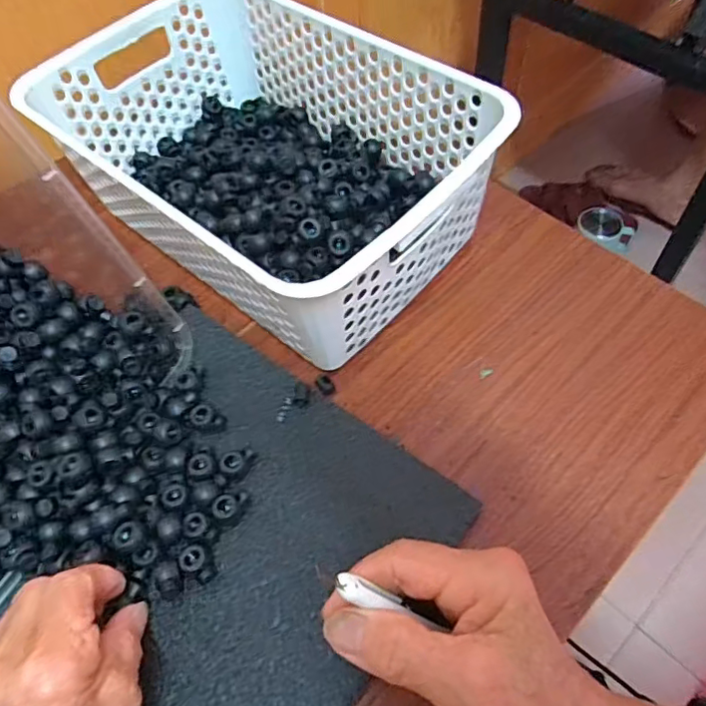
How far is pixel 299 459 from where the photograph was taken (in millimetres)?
359

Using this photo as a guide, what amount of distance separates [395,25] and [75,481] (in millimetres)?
667

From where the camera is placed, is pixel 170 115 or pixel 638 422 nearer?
pixel 638 422

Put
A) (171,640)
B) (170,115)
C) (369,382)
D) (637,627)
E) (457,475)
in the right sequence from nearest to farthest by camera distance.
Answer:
(171,640) → (457,475) → (369,382) → (170,115) → (637,627)

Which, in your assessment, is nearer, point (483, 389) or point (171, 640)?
point (171, 640)

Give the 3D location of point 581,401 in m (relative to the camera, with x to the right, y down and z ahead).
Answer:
(0.152, 0.032, 0.375)

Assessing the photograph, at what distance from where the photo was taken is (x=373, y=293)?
351 mm

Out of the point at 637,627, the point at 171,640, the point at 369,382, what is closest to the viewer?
the point at 171,640

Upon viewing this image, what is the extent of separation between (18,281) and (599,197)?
98.2 cm

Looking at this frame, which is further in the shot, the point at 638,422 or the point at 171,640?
the point at 638,422

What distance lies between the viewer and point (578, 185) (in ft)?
3.55

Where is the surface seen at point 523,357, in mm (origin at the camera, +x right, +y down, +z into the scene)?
(118, 3, 392)

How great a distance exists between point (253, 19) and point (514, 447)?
15.70 inches

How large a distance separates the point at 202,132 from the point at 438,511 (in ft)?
1.23

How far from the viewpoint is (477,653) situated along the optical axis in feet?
0.68

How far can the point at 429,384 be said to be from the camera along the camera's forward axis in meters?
0.39

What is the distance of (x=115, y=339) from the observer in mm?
383

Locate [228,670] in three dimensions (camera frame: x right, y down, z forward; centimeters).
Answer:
(-6.4, 16.4, 29.8)

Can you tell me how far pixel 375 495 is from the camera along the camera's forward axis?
1.122 ft

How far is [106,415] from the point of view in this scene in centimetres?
35.7

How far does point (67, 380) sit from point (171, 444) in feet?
0.24

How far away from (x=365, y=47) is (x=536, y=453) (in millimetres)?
308

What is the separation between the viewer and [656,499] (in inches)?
13.29
